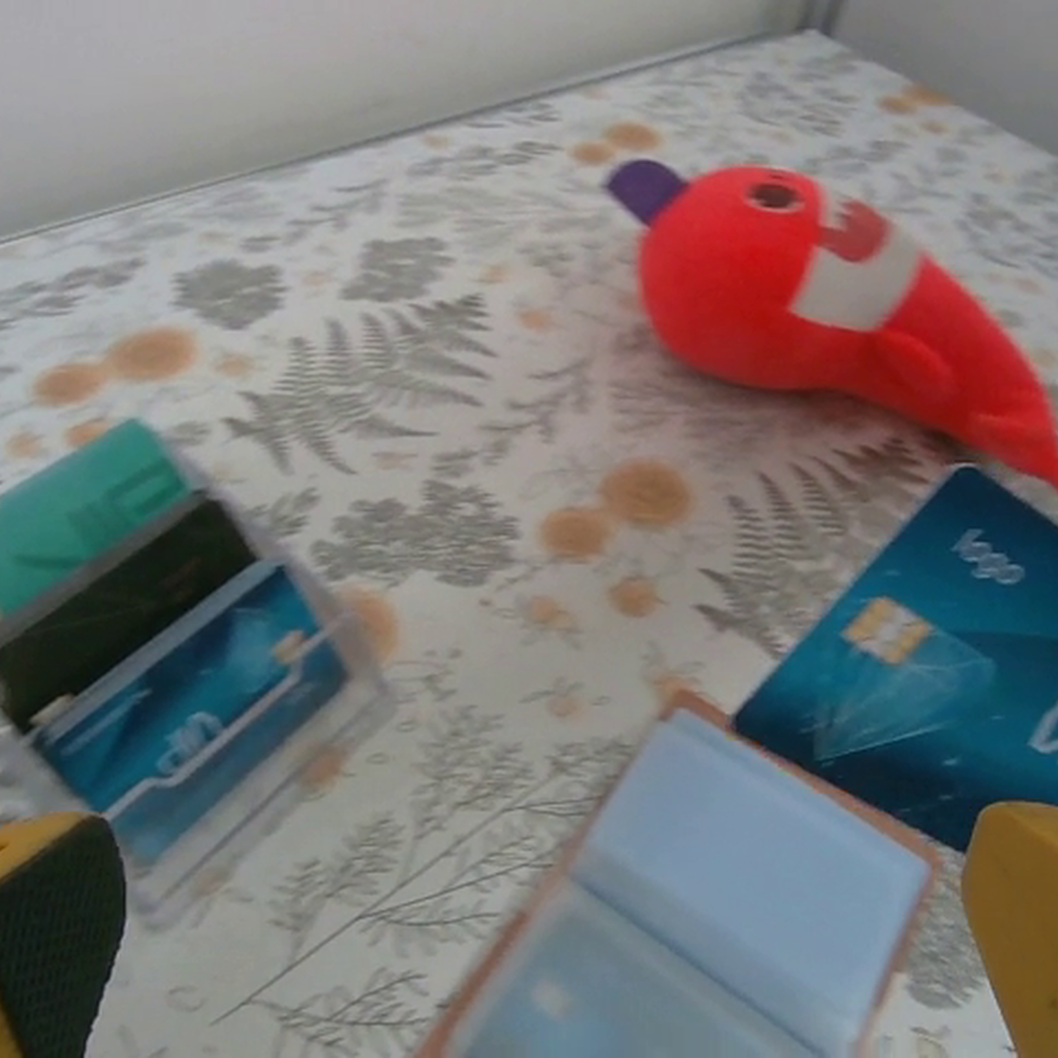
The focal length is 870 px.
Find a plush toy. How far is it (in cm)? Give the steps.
Location: (779, 285)
Endpoints: (826, 387), (883, 218)
Span in the image = √((883 - 826)² + (387 - 218)²) = 178 px
True span ≈ 7.8 cm
Distance from the camera = focal length × true span / span in the image = 870 × 7.8 / 178 = 38.1 cm
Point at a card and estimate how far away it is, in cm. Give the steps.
Location: (29, 538)
Endpoints: (13, 490), (69, 574)
Span in the image = √((69 - 13)² + (574 - 490)²) = 101 px
True span ≈ 3.2 cm
Distance from the camera = focal length × true span / span in the image = 870 × 3.2 / 101 = 27.6 cm
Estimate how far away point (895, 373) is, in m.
0.389
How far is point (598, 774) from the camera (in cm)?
30.5
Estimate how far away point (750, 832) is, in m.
0.285
